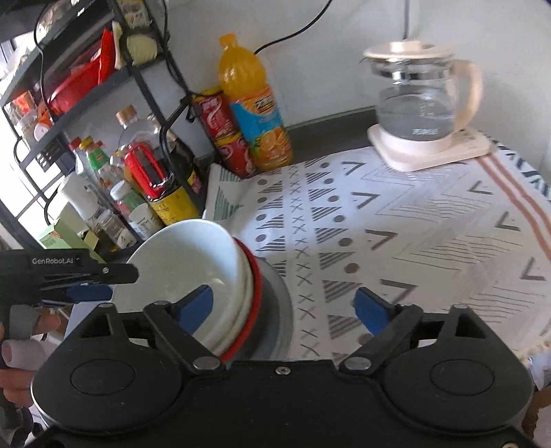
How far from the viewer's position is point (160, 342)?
6.7 cm

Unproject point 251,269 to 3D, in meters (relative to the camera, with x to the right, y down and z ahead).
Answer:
(-0.027, 0.035, 0.218)

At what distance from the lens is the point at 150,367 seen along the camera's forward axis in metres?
0.050

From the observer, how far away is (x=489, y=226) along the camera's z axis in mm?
275

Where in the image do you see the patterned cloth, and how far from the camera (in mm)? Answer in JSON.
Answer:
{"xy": [413, 241], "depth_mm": 308}

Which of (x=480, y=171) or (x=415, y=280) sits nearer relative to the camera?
(x=415, y=280)

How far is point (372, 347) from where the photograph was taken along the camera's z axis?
0.063 metres

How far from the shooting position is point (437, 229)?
12.04 inches

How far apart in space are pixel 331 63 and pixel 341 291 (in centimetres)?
43.4

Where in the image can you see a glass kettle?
[423,107]

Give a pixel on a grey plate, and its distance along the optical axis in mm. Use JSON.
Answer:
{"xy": [276, 310], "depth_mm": 247}

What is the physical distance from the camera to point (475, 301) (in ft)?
0.740

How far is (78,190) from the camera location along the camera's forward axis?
401 millimetres

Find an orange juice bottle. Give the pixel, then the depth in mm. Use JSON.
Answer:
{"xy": [255, 107], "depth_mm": 411}

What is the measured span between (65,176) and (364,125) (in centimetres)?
74.5

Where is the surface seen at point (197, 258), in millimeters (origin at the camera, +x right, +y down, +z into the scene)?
(-91, 32, 260)

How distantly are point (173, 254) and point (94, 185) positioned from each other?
1.262 feet

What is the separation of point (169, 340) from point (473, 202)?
1.349 ft

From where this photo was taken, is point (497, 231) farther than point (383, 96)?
No

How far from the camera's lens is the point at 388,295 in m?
0.273

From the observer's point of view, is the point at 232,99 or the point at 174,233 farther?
the point at 232,99
